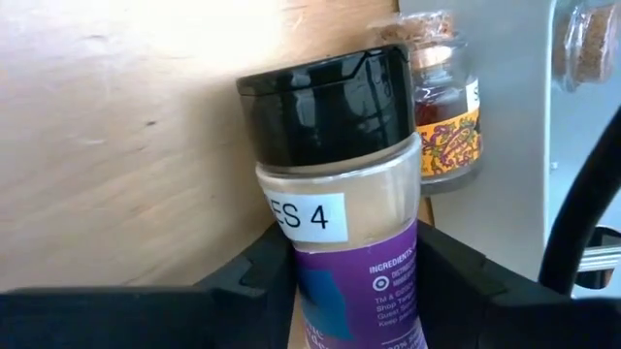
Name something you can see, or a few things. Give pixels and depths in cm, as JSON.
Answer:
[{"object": "dark-capped jar", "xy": [335, 194], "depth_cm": 6.6}]

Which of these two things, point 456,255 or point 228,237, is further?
point 228,237

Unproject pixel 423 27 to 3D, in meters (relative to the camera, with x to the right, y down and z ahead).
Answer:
(0.035, -0.047, 0.098)

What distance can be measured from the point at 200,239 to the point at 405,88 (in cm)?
7.0

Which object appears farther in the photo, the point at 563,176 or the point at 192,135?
the point at 563,176

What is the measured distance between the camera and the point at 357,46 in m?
0.117

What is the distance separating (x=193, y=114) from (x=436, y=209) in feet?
0.402

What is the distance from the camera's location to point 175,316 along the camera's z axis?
3.6 cm

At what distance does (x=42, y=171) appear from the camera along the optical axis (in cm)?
6.8

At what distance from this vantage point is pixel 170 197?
0.086m

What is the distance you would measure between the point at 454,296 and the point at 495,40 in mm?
82

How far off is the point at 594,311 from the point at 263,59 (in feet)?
0.302

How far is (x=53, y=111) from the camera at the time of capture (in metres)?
0.068

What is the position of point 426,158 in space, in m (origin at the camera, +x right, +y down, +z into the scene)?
(0.036, -0.006, 0.100)

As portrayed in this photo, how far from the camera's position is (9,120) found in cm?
6.4

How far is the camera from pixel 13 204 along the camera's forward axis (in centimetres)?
6.6

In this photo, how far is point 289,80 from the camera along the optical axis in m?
0.061

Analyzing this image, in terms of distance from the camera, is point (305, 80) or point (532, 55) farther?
point (532, 55)
